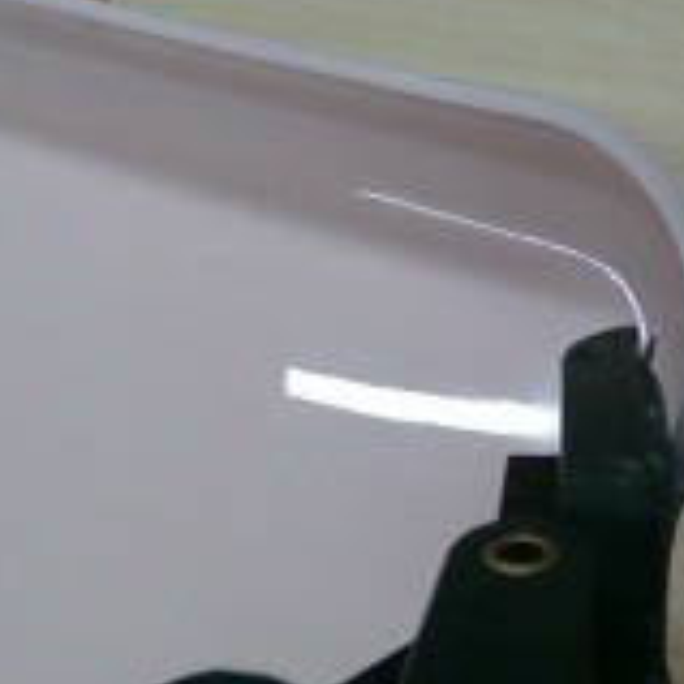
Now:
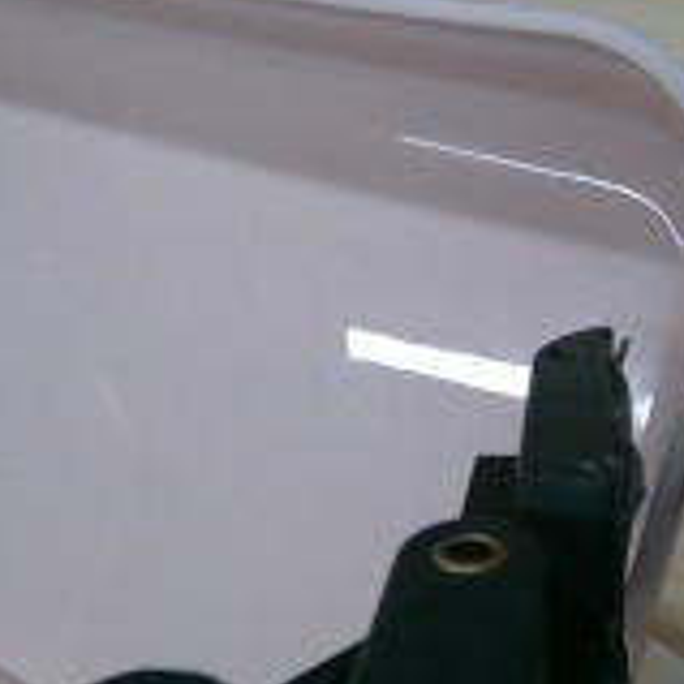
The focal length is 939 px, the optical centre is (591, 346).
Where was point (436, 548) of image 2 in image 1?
on the gripper
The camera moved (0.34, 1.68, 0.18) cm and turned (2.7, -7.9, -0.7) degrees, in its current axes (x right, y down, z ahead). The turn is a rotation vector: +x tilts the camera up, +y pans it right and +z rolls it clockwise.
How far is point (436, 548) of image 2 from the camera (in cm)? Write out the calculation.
Same point in image 1: it moves with the camera, so can't triangulate
Depth ≈ 7.1 cm
